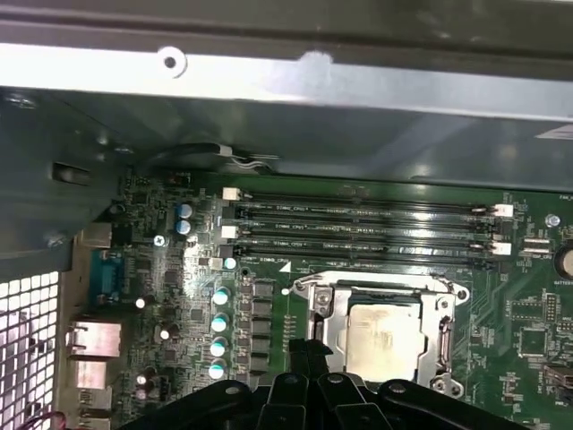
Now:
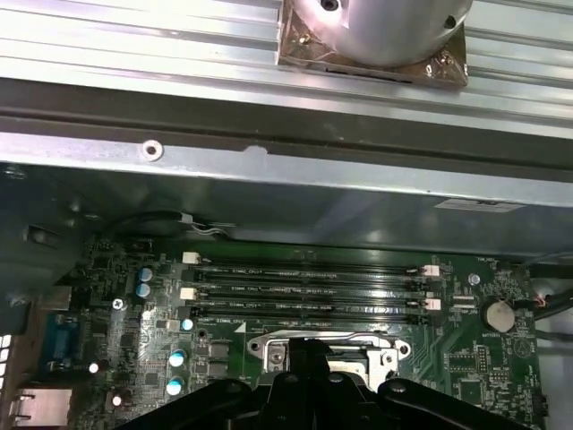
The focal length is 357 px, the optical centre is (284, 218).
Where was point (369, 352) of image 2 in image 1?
[423, 296]
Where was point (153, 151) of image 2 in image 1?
[173, 64]
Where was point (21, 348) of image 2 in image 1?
[69, 283]
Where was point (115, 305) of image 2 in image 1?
[157, 242]
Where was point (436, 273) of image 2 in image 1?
[509, 214]
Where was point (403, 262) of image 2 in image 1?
[469, 200]
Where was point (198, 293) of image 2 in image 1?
[240, 231]
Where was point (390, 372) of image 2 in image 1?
[445, 317]
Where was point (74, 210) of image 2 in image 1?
[102, 144]
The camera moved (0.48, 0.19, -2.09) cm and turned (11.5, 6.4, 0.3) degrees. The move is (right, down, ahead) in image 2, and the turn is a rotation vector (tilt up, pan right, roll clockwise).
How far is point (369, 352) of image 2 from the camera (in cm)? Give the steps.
In image 1: (423, 296)
Lens distortion: small
Without the rotation = (423, 296) rotated by (-11.5, -6.4, -0.3) degrees = (387, 370)
Shift in x = 387 - 369 = 18 px
Pixels from centre = 387 - 284 = 103 px
Depth = (focal length * move right - pixels from centre * move ahead) / shift = (357 * 0.48 - 103 * (-2.09)) / 18 = (171.36 - (-215.27)) / 18 = 386.63 / 18 = 21.5 cm
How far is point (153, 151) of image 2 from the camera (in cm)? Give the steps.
In image 1: (173, 64)
Lens distortion: small
Without the rotation = (173, 64) rotated by (-11.5, -6.4, -0.3) degrees = (136, 140)
Shift in x = 136 - 153 = -17 px
Pixels from centre = 136 - 284 = -148 px
Depth = (focal length * move right - pixels from centre * move ahead) / shift = (357 * 0.48 - (-148) * (-2.09)) / (-17) = (171.36 - 309.32) / (-17) = -137.96 / (-17) = 8.1 cm
